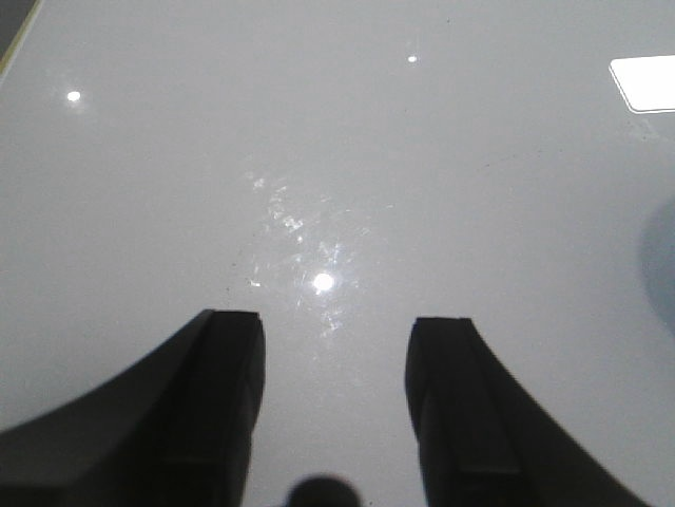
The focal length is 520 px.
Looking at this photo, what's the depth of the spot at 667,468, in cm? It's about 29.0 cm away.
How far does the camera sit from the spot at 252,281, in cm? Roughly 38.0 cm.
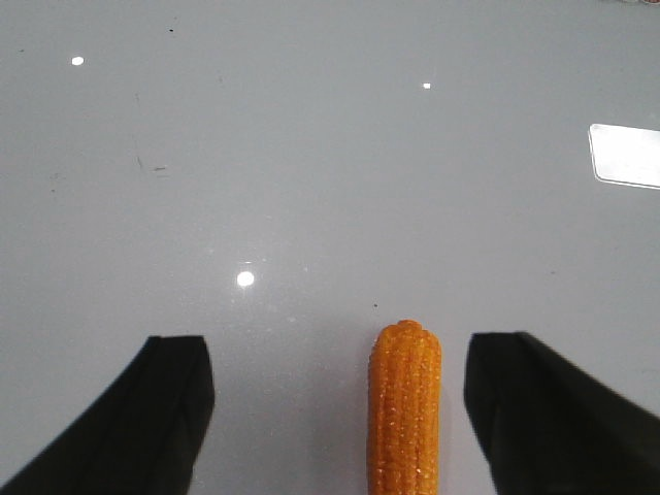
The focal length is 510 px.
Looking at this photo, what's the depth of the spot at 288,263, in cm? It's about 41.1 cm away.
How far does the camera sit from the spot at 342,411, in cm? Roughly 34.2 cm.
